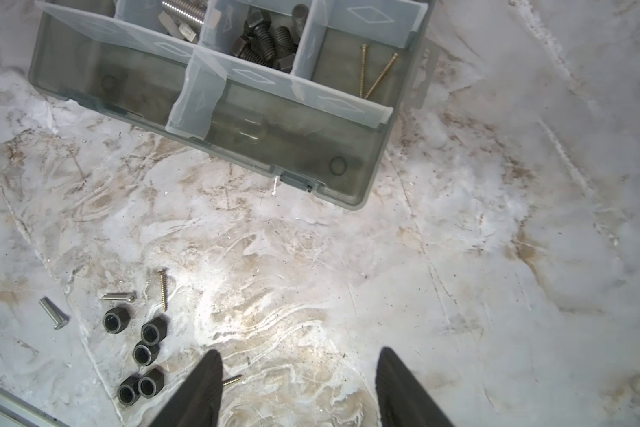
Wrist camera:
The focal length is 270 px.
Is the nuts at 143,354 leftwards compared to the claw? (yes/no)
yes

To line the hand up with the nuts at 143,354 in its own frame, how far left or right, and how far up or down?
Go 15.4 cm to the left and 15.9 cm down.

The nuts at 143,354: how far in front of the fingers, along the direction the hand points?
Still 12.4 cm.

